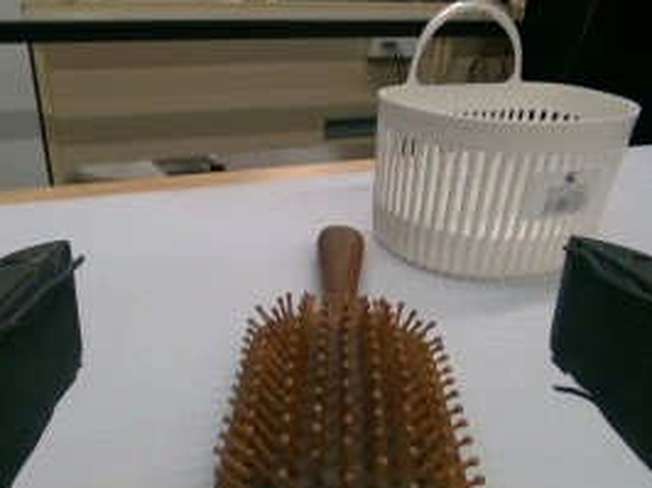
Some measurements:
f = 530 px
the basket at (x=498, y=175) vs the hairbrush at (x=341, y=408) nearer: the hairbrush
